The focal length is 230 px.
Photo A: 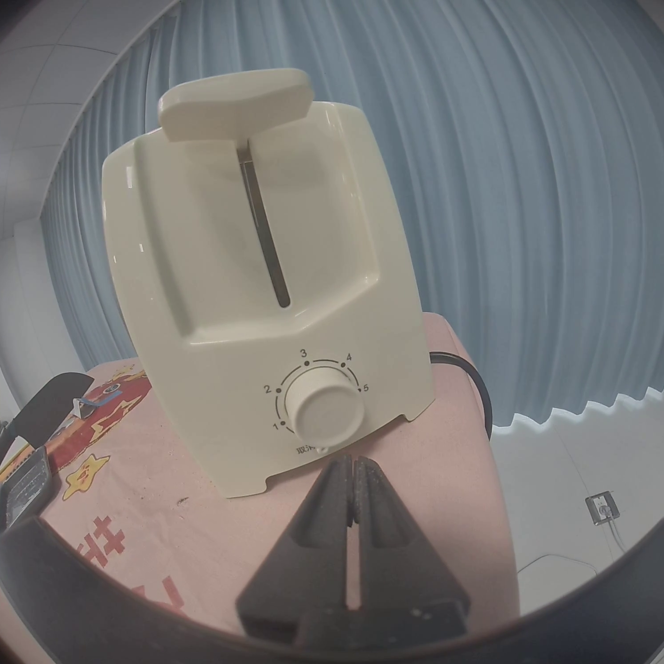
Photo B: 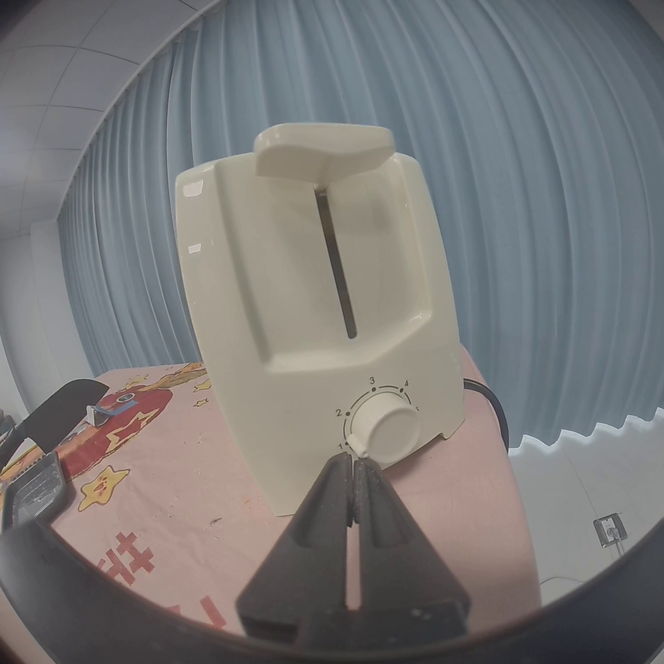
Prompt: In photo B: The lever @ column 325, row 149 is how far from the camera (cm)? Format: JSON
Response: {"estimate_cm": 5.5}

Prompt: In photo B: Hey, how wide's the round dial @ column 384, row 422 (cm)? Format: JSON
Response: {"estimate_cm": 3.0}

